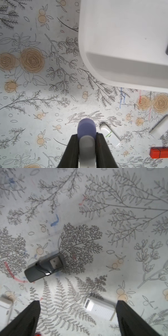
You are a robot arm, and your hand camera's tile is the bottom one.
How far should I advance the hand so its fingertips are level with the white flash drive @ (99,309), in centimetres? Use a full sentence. Ignoring sideways offset, the white flash drive @ (99,309) is ahead of the fingertips along the gripper's pointing direction by 2.0 centimetres.
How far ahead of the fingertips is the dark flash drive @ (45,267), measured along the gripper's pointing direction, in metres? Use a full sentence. Along where the gripper points, the separation between its tips and the dark flash drive @ (45,267) is 0.032 metres.
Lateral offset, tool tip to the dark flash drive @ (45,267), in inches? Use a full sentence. With respect to the gripper tips, the lateral displacement of the dark flash drive @ (45,267) is 1.6 inches left.
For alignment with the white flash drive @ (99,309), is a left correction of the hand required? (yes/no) No
